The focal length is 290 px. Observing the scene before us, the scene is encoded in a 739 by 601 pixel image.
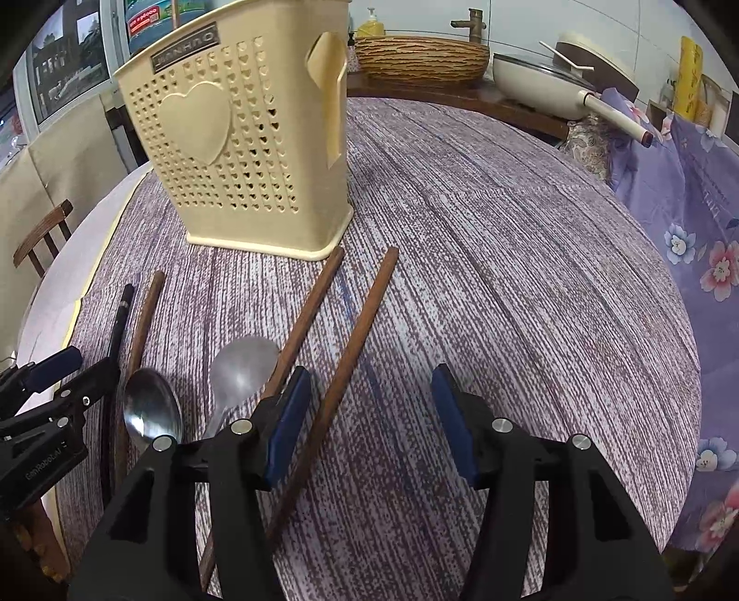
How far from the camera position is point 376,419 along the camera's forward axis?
114 mm

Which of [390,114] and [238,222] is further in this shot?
[390,114]

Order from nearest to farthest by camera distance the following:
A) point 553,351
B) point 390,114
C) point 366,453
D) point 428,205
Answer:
point 366,453
point 553,351
point 428,205
point 390,114

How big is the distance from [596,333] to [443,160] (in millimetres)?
218

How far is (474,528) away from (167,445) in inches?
4.54

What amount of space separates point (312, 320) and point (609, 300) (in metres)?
0.199

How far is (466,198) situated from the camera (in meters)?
0.216

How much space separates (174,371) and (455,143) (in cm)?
35.1

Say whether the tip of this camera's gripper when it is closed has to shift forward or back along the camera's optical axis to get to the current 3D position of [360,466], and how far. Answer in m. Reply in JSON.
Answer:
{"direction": "back", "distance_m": 0.028}

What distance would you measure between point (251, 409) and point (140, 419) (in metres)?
0.058

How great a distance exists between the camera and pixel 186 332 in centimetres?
14.2

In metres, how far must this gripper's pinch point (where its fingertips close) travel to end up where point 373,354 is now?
0.011

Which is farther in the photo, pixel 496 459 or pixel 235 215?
pixel 235 215

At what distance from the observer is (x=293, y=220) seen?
15.4 cm

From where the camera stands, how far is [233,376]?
125 mm

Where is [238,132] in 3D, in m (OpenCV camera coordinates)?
(-0.064, -0.081, 0.111)

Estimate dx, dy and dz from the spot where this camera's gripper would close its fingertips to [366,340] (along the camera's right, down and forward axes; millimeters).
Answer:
(-3, -16, 9)

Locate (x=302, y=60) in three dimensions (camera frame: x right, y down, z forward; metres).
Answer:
(-0.027, -0.096, 0.082)

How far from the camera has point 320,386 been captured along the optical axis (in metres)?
0.124

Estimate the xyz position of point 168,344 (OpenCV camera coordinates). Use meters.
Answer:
(-0.120, 0.027, 0.136)

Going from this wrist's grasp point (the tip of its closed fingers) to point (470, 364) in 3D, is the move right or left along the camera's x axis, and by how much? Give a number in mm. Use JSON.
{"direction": "right", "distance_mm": 47}

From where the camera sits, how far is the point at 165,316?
0.488ft

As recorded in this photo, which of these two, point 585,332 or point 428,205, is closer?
point 585,332

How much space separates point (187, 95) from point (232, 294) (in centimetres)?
11.9

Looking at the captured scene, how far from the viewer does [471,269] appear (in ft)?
0.542

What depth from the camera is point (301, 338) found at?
0.454 ft

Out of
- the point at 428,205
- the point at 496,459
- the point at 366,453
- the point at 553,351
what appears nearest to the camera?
the point at 496,459
